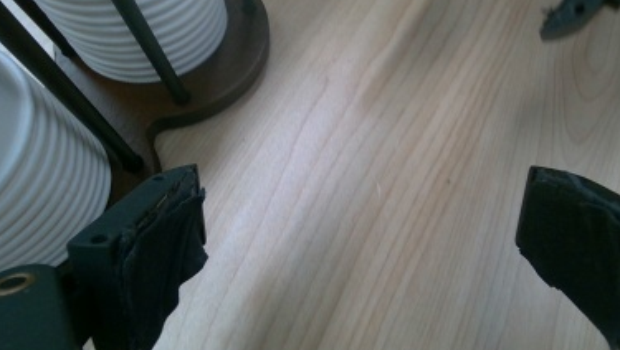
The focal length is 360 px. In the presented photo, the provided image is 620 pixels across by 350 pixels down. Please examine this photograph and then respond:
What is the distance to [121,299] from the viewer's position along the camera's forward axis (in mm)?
63

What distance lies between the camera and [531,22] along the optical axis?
0.686 feet

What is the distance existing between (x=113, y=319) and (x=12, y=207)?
0.228 feet

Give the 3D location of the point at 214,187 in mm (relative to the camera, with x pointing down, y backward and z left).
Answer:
(6, -164, 43)

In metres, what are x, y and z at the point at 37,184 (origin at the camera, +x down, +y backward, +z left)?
(0.003, -0.112, 0.084)

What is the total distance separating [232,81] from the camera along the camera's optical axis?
17.5 cm

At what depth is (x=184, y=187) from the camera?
0.280 feet

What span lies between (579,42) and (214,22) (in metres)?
0.207

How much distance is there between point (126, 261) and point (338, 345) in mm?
100

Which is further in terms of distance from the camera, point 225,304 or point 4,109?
point 225,304

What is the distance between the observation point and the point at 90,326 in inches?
2.52

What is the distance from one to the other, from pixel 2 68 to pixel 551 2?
27.5 cm

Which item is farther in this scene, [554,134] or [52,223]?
[554,134]

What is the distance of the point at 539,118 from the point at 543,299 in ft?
0.304

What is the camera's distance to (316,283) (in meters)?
0.147

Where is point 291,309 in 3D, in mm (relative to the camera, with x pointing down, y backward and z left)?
(54, -143, 7)

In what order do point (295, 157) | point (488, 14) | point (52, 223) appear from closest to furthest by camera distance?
point (52, 223)
point (295, 157)
point (488, 14)

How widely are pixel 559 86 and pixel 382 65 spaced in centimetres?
9.8

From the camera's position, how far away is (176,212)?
7.9 cm

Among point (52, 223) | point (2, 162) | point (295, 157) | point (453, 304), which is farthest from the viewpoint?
point (295, 157)

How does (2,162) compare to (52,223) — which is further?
(52,223)

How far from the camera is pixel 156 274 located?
0.072 m

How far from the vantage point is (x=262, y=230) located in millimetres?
156
